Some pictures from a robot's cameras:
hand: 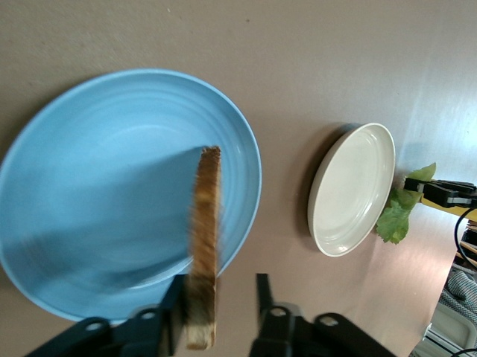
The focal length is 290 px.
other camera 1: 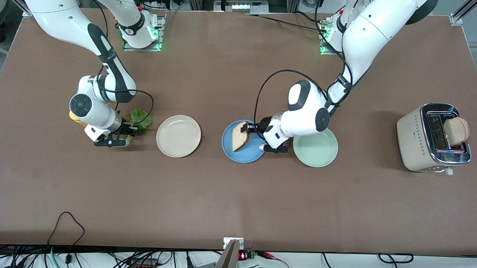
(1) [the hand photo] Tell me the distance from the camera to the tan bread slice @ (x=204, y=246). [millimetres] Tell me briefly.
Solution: That's 149 mm.
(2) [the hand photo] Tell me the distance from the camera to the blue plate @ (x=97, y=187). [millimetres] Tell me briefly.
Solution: That's 207 mm.
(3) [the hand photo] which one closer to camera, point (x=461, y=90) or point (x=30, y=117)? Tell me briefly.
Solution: Pretty sure it's point (x=30, y=117).
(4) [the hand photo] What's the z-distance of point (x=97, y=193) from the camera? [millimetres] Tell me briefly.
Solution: It's roughly 208 mm from the lens.
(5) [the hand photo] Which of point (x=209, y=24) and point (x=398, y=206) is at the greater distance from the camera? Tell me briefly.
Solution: Point (x=398, y=206) is further away.
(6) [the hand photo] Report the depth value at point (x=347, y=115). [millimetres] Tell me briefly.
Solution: Maybe 388 mm.
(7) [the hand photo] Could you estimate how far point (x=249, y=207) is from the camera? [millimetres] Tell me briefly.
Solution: Roughly 295 mm from the viewpoint.
